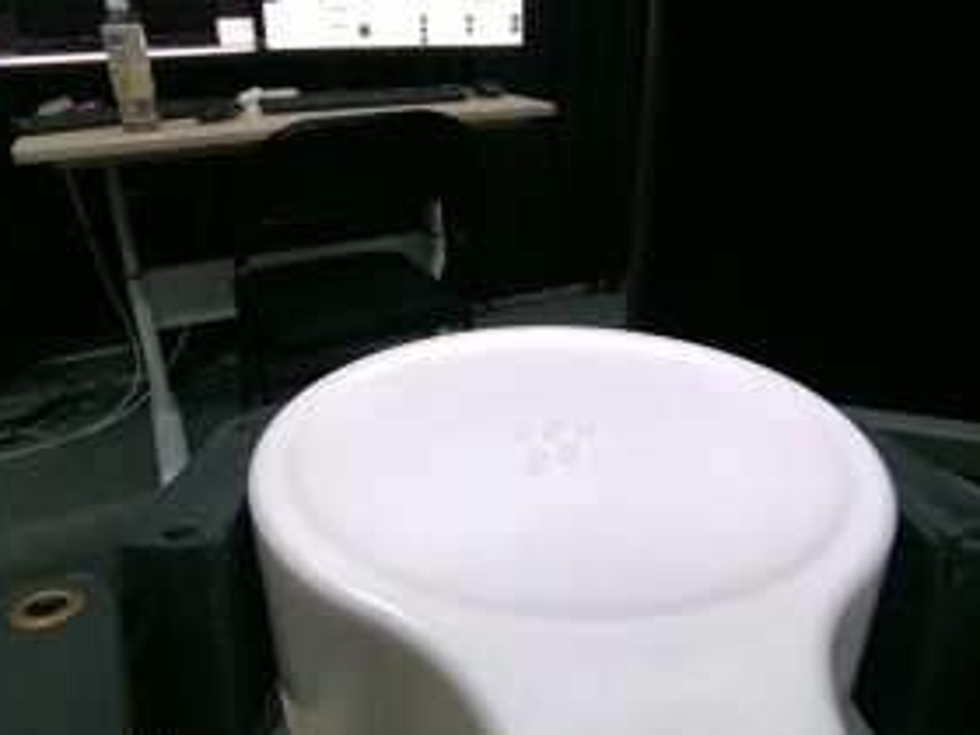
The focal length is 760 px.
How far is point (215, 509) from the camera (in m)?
0.075
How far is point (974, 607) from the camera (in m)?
0.070
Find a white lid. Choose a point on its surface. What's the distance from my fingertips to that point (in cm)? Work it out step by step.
Where the fingertips would meet: pixel (536, 472), depth ~ 11.4 cm
White lid: pixel (572, 526), depth ~ 7.0 cm
Ahead = object depth - fingertip depth = 7.0 - 11.4 = -4.4 cm
Right of the fingertips ~ 0.0 cm
Down from the fingertips ~ 0.2 cm
Total distance = sqrt(ahead**2 + right**2 + down**2) = sqrt((-4.4)**2 + 0.0**2 + 0.2**2) = 4.4 cm
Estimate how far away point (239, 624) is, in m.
0.075
